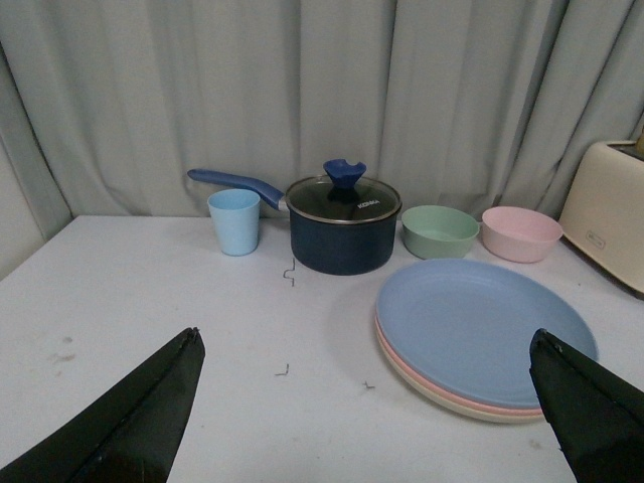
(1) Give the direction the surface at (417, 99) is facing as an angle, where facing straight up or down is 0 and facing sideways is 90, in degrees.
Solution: Approx. 82°
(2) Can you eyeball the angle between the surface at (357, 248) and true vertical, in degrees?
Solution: Approx. 6°
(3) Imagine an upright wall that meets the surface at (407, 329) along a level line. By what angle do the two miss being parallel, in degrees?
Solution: Approx. 75°
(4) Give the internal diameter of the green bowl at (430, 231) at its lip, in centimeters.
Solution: Approx. 10 cm
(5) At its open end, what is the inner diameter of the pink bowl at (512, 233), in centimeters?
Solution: Approx. 11 cm
